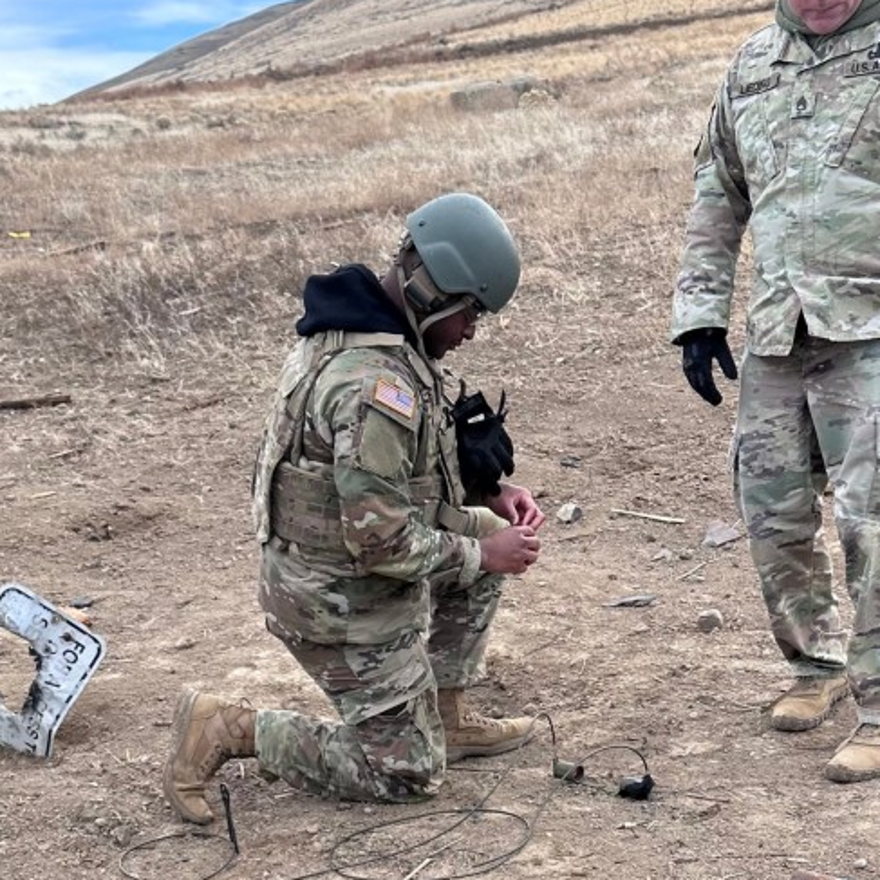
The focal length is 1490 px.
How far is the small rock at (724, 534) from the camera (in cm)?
608.6
